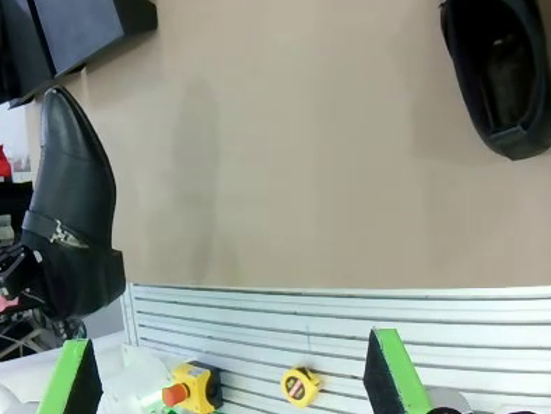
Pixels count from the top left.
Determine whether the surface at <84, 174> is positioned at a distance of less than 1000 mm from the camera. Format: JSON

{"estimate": true}

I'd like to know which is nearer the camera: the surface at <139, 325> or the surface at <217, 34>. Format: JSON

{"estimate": "surface at <217, 34>"}

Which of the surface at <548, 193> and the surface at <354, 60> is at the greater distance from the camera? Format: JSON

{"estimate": "surface at <354, 60>"}

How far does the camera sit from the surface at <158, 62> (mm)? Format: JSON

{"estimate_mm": 695}

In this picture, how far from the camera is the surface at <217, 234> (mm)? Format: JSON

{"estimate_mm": 655}

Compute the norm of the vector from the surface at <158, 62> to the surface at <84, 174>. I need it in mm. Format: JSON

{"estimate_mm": 252}

